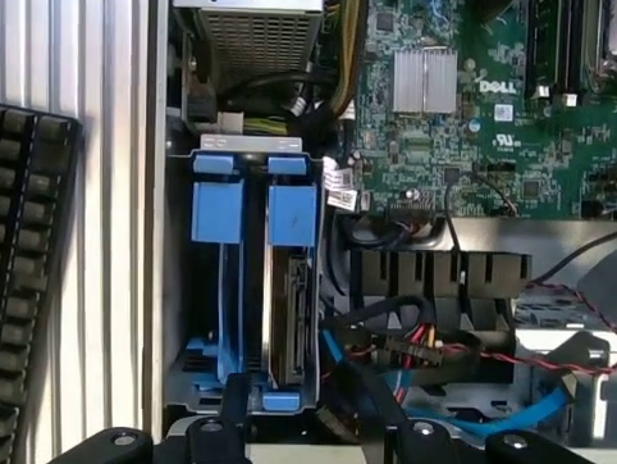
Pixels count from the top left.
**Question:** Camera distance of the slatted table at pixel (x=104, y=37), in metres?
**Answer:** approx. 0.367 m

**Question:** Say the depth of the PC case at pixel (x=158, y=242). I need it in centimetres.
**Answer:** approx. 20.4 cm

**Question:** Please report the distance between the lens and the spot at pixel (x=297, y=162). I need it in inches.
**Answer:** approx. 8.6 in

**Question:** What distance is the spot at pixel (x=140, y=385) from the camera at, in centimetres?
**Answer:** approx. 38.0 cm

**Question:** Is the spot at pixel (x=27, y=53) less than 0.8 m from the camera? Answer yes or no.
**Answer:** yes

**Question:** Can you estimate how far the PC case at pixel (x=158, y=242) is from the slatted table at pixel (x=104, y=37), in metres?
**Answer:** approx. 0.240 m

